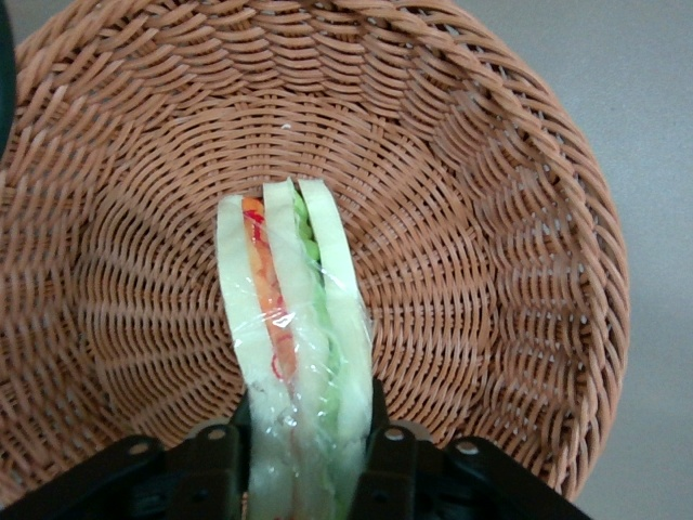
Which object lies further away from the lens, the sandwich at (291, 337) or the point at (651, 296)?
point at (651, 296)
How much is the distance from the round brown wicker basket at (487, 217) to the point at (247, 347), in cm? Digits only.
12.3
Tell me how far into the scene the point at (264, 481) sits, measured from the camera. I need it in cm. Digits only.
12.3
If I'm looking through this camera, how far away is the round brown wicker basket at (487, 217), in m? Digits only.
0.194
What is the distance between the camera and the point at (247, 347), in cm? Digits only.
13.5
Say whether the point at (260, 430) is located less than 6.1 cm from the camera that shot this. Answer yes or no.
no
